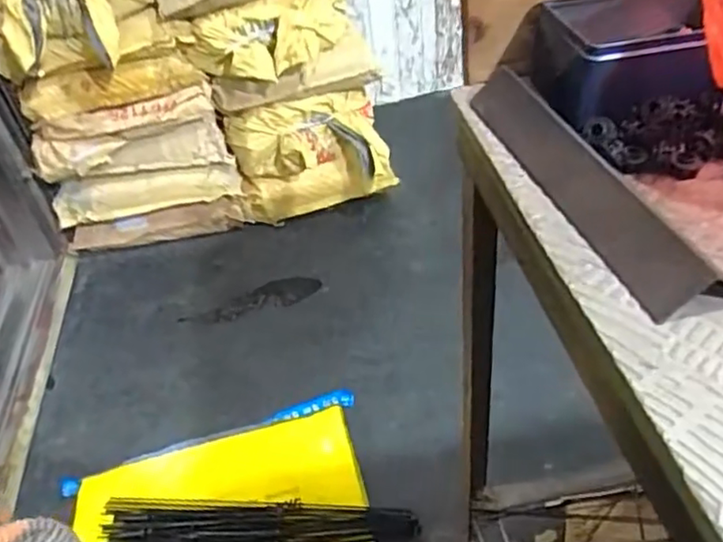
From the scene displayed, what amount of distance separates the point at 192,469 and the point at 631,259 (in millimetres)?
1036

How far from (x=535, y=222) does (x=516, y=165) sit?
0.06 m

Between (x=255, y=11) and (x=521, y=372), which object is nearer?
(x=521, y=372)

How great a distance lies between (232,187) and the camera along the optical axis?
1.72m

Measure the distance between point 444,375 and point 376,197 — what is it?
77.2 centimetres

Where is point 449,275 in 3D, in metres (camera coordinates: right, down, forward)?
(0.213, 0.011, 1.530)

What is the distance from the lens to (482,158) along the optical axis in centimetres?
45.1

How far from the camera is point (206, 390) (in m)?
1.35

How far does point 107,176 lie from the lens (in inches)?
62.63

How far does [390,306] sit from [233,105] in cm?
65.9

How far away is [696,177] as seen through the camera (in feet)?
1.28

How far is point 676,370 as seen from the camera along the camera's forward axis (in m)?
0.28

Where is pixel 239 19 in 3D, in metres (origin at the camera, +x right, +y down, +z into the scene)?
(-0.288, -0.591, 1.482)

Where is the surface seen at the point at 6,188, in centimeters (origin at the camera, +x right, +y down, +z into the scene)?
(-90.2, -21.0, 160.6)

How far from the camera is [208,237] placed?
1776 mm

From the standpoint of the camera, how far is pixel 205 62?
5.030 feet

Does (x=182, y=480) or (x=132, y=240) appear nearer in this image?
(x=182, y=480)

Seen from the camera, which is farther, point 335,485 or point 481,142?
point 335,485

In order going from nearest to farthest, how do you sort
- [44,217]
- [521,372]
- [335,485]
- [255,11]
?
[335,485]
[521,372]
[255,11]
[44,217]

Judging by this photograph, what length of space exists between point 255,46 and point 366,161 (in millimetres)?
403

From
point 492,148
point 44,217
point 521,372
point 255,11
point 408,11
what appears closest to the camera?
point 492,148

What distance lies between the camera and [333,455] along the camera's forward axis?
3.751 ft

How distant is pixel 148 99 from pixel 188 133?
135 millimetres
